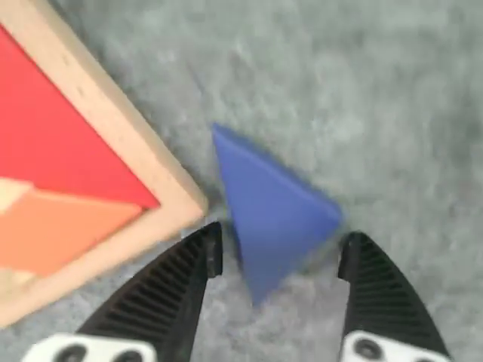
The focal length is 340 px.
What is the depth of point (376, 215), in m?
0.123
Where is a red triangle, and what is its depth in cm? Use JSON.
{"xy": [50, 148], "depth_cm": 10.6}
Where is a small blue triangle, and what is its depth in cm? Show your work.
Position in the image: (284, 218)
Endpoints: (232, 215), (324, 195)
Size in pixels = √((324 − 232)² + (215 − 195)²) = 94 px
Actual size ≈ 3.3 cm
Depth = focal length × actual size / size in pixels = 340 × 3.3 / 94 = 11.9 cm
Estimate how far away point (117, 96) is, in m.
0.102
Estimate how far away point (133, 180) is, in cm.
11.1
